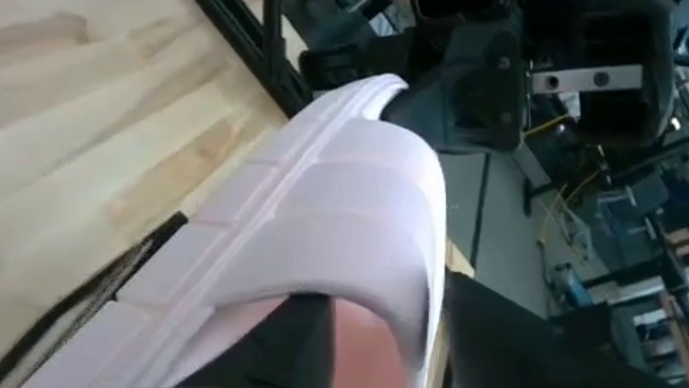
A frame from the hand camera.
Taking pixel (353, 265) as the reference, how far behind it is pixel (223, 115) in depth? 18.8 in
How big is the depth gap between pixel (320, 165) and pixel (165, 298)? 1.2 in
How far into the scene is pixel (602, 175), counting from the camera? 181.9 in
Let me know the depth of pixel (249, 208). 4.7 in
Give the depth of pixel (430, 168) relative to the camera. 5.5 in
